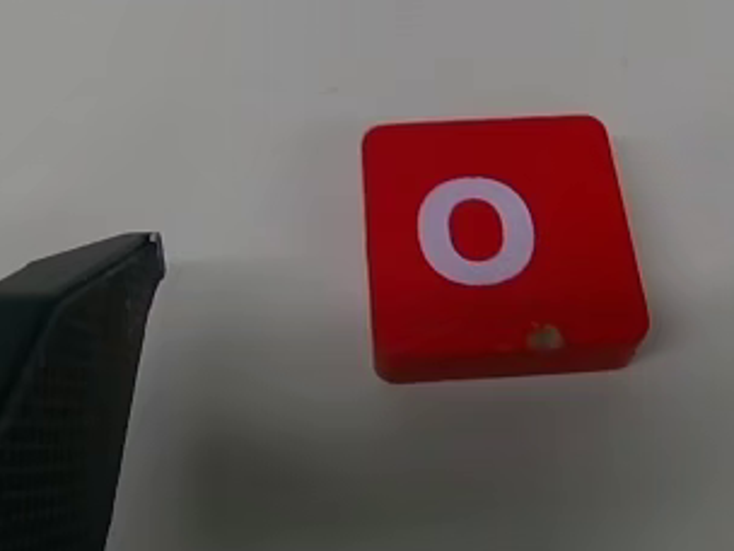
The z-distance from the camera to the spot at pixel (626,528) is 0.11 m.
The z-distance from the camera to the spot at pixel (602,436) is 0.12 m.
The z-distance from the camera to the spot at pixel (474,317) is 0.11 m.
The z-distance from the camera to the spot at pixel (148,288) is 0.10 m.
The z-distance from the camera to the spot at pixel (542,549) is 0.11 m.
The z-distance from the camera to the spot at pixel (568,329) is 0.11 m.
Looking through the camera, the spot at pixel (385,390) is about 0.12 m away.
